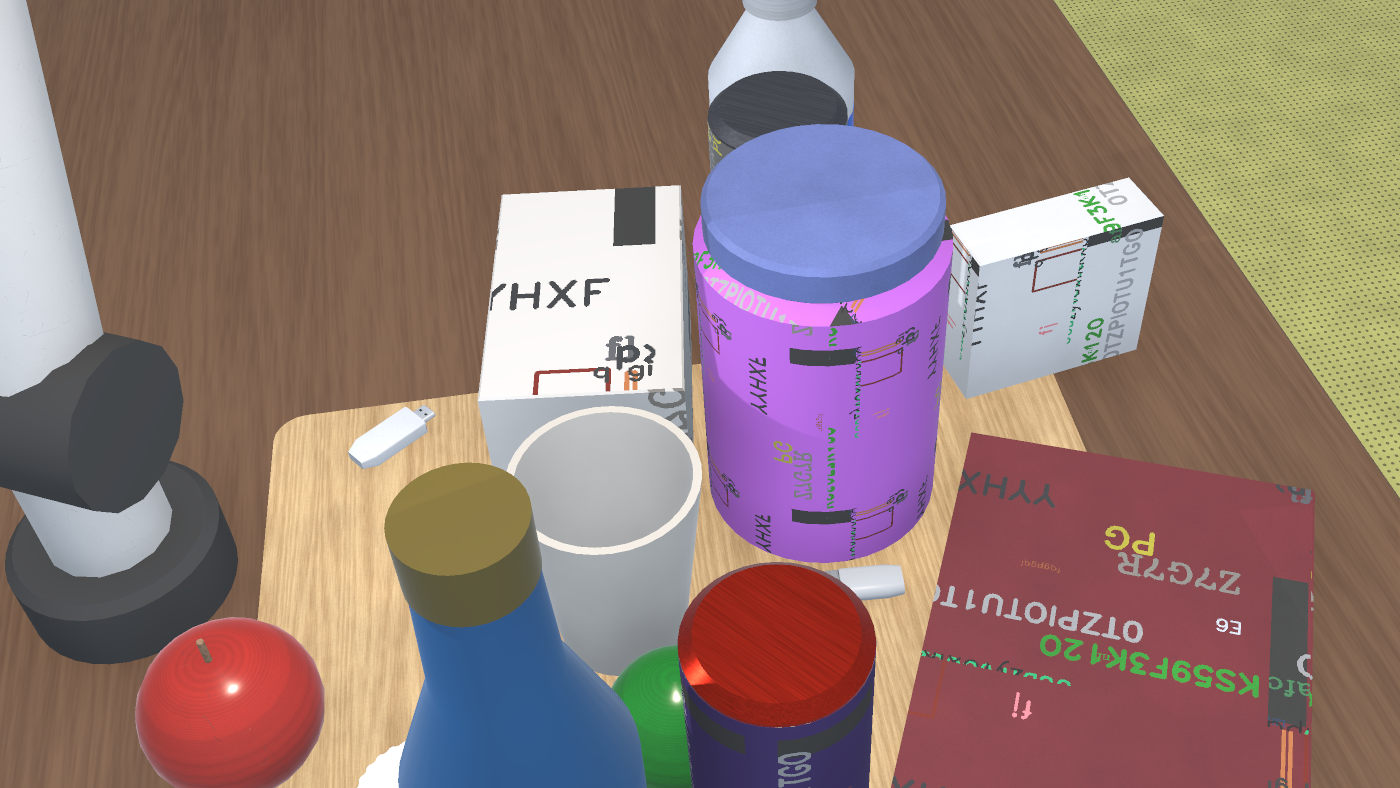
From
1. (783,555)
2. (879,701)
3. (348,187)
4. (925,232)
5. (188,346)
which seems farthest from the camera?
(348,187)

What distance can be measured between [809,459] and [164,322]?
339mm

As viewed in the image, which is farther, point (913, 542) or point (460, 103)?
point (460, 103)

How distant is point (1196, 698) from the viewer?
523 mm

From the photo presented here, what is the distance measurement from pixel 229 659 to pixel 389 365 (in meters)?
0.206

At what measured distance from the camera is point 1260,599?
55.0 centimetres

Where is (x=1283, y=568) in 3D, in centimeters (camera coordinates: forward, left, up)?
(56.0, -21.4, -6.4)

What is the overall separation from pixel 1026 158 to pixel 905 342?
28.8 cm

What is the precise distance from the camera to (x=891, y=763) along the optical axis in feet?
1.726

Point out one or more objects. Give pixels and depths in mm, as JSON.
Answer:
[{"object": "jar", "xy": [822, 338], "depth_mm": 499}, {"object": "box", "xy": [586, 311], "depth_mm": 586}]

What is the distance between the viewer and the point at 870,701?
0.410 m

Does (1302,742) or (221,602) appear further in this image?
(221,602)

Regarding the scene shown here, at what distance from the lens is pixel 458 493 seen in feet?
1.032

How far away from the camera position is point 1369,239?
204.2 cm

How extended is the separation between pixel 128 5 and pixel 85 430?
0.504 meters

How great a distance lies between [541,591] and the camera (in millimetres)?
324

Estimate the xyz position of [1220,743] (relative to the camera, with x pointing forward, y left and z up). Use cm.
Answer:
(51.0, -17.4, -11.7)

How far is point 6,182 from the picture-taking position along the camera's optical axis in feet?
1.513
